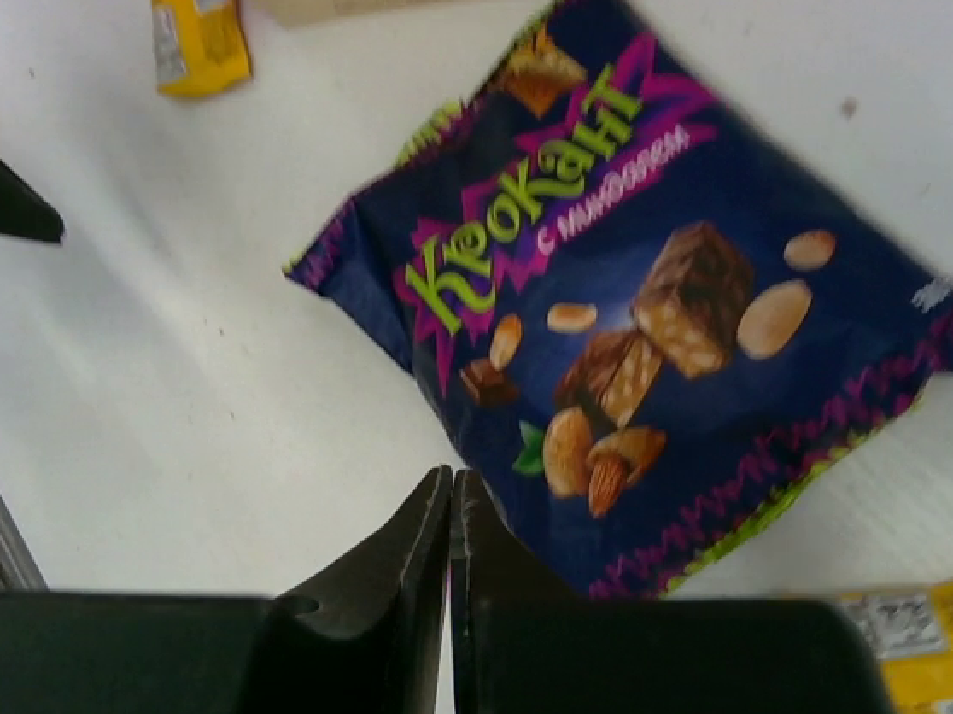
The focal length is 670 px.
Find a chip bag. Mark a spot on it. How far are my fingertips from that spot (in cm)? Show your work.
Where the fingertips would meet: at (452, 486), depth ~ 14.9 cm
Chip bag: at (648, 325), depth ~ 22.5 cm
Ahead = object depth - fingertip depth = 22.5 - 14.9 = 7.6 cm
Right of the fingertips ~ 6.3 cm
Down from the fingertips ~ -4.5 cm
Straight-line distance = sqrt(ahead**2 + right**2 + down**2) = sqrt(7.6**2 + 6.3**2 + (-4.5)**2) = 10.8 cm
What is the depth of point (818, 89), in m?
0.265
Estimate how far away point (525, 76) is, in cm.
27.5
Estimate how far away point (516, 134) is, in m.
0.265
